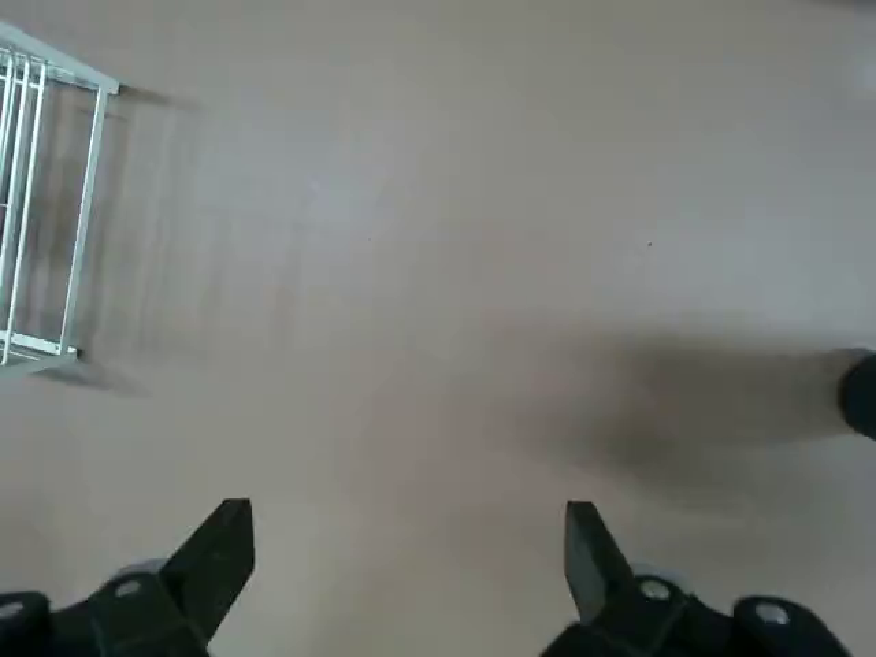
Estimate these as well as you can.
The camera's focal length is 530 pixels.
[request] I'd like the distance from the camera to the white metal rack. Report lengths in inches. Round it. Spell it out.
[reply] twenty-one inches
